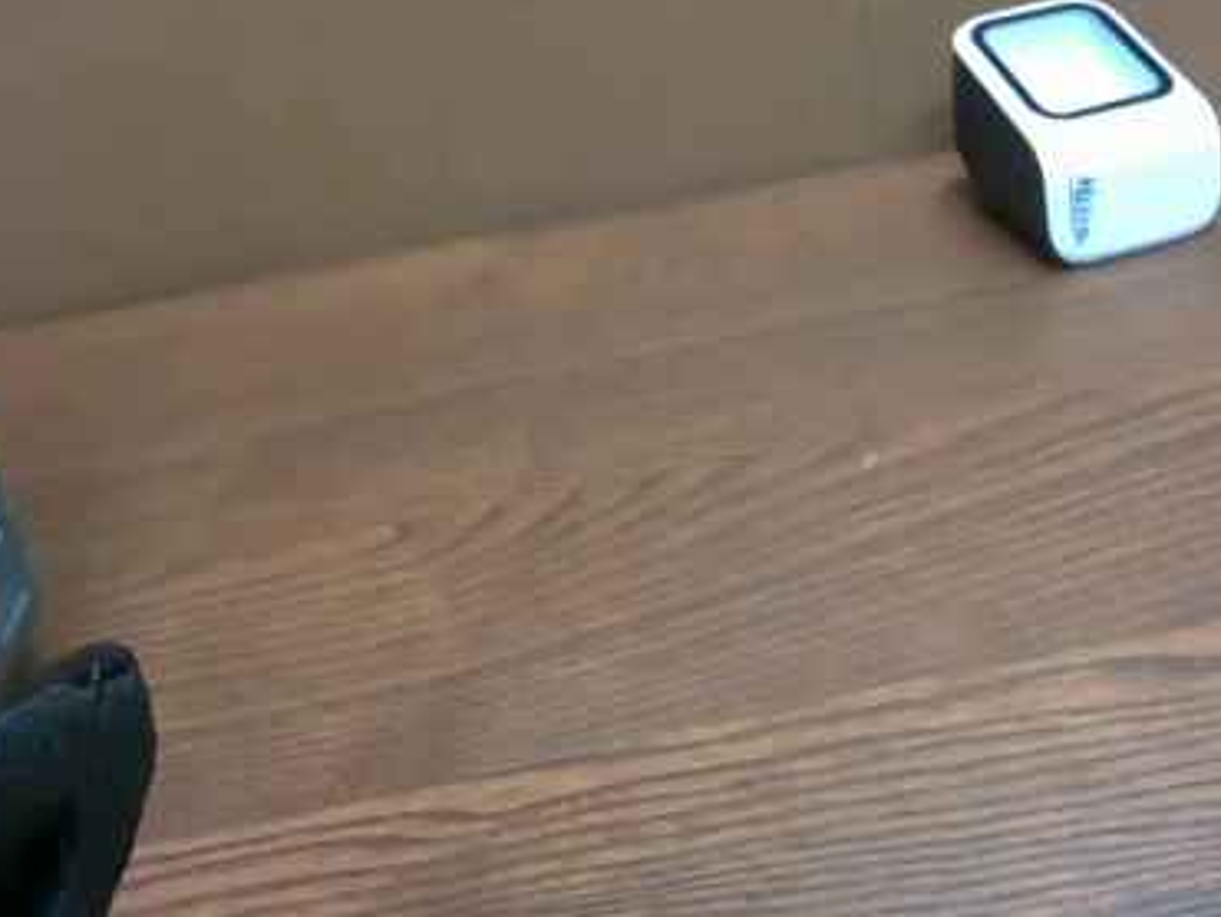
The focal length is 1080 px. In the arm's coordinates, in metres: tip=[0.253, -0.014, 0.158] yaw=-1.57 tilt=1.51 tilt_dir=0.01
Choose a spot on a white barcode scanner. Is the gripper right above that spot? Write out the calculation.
White barcode scanner: at (1084, 120)
Where the gripper would land: below the picture
Error right in the picture ≈ 0.158 m
Error up in the picture ≈ 0.392 m
Picture right, in the arm's axes = (cos(yaw), sin(yaw)) = (cos(-1.57), sin(-1.57)) = (0.001, -1.000)
Picture up, in the arm's axes = (-sin(yaw), cos(yaw)) = (1.000, 0.001)
Move = error right · picture right + error up · picture up = 0.158 · (0.001, -1.000) + 0.392 · (1.000, 0.001) = (0.392, -0.158) m
Goal = tip + move = (0.253, -0.014) + (0.392, -0.158) = (0.645, -0.172) m
Length of the move = √(0.392² + (-0.158)²) = 0.423 m
Lined up (within 0.02 m)? 0.423 ≥ 0.02, so no
